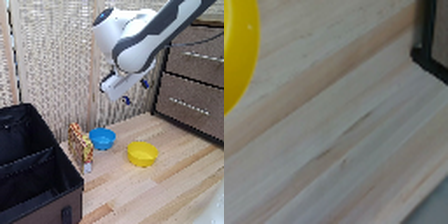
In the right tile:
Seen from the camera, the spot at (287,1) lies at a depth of 32 cm.
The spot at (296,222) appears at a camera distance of 47 cm.
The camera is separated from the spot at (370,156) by 53 cm.
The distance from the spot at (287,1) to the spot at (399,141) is 34 cm.
